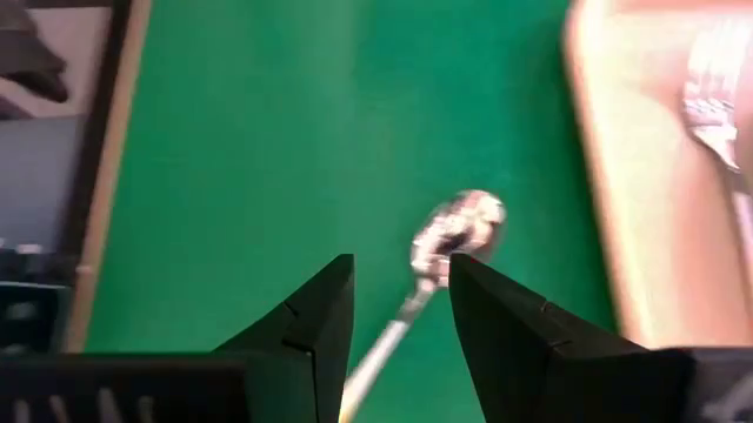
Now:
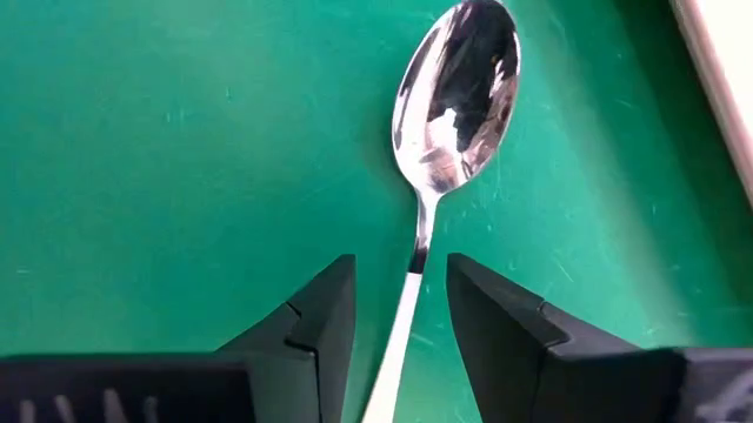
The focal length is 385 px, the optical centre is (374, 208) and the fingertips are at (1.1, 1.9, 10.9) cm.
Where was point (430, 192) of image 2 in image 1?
[425, 280]
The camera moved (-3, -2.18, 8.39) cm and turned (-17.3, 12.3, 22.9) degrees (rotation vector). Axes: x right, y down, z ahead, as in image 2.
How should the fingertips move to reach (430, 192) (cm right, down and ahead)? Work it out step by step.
Match in image 1: (425, 280)
Lens distortion: small
Corrected for the turn = (425, 280) rotated by (17.3, -12.3, -22.9) degrees = (344, 156)
Disparity in x = 344 − 430 = -86 px
Pixels from centre = 344 − 374 = -30 px
Depth = (focal length × move right − pixels from centre × move ahead) ÷ disparity = (385 × (-3) − (-30) × 8.39) ÷ (-86) = (-1155 − (-251.7)) ÷ (-86) = -903.3 ÷ (-86) = 10.5 cm
Right of the camera = (x − centre x) × depth ÷ focal length = (430 − 374) × 10.5 ÷ 385 = 1.5 cm
Down from the camera = (y − centre y) × depth ÷ focal length = (192 − 208) × 10.5 ÷ 385 = -0.4 cm
Offset = (right, down, depth) − fingertips = (1.5, -0.4, 10.5) − (1.1, 1.9, 10.9) = (0.4, -2.3, -0.4) cm
Between the fingers? no
